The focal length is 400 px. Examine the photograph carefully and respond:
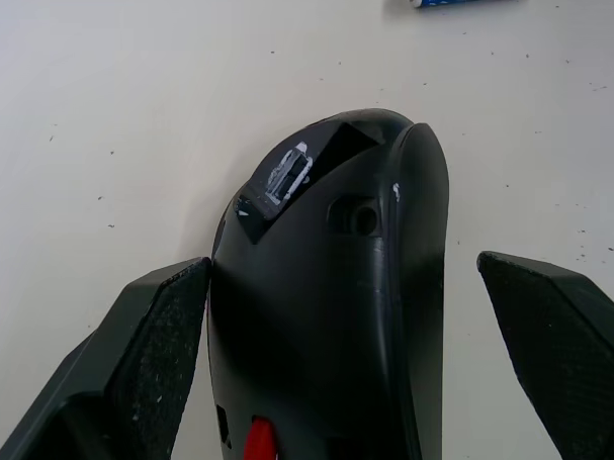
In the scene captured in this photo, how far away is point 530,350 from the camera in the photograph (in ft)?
0.258

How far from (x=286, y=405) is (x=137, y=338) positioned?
0.108 ft

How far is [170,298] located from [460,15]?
5.93 inches

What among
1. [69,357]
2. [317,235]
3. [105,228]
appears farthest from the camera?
[105,228]

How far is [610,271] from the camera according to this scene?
0.392ft

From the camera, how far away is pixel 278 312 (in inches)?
3.23

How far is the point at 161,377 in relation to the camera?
6.8 cm

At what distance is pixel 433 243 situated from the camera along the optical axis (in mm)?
91

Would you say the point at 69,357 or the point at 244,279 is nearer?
the point at 69,357

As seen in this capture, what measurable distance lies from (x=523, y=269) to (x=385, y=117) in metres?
0.048

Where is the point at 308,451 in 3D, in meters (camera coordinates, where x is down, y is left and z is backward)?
(0.042, 0.000, -0.075)

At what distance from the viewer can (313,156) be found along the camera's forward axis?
98 millimetres

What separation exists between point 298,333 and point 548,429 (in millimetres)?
50

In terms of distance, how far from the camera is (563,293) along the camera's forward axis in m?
0.069

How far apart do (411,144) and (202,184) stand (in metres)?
0.078

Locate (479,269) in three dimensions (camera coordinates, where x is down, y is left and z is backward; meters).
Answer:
(0.010, -0.044, -0.100)

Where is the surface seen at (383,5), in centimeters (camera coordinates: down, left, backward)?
(-9.0, -3.1, -15.8)

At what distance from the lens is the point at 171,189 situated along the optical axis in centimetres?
14.1

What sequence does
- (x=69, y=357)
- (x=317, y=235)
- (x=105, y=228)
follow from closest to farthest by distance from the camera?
1. (x=69, y=357)
2. (x=317, y=235)
3. (x=105, y=228)

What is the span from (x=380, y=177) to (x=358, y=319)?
0.030 meters

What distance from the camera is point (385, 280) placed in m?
0.075

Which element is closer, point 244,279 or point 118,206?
point 244,279
